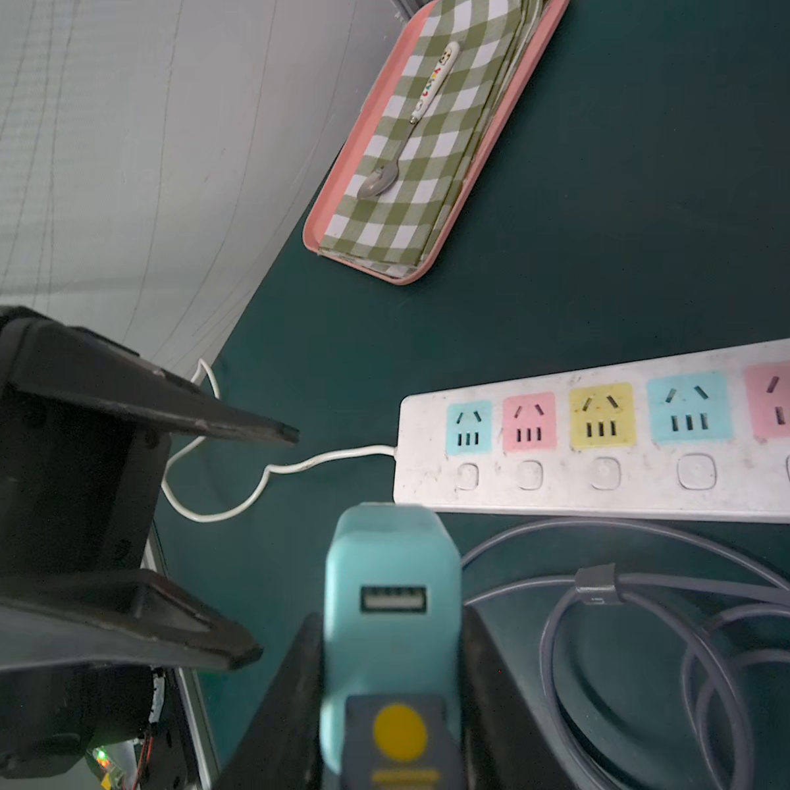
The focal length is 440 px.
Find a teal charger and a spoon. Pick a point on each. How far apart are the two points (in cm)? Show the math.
Teal charger: pixel (392, 561), depth ≈ 8.1 cm
Spoon: pixel (384, 176), depth ≈ 48.1 cm
Offset across the image ≈ 24.1 cm
Depth offset = 48.1 - 8.1 = 40.0 cm
Total distance = √(offset across the image² + depth offset²) = √(24.1² + 40.0²) = 46.7 cm
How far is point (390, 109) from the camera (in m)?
0.516
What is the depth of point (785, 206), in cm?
26.0
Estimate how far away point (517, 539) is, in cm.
28.9
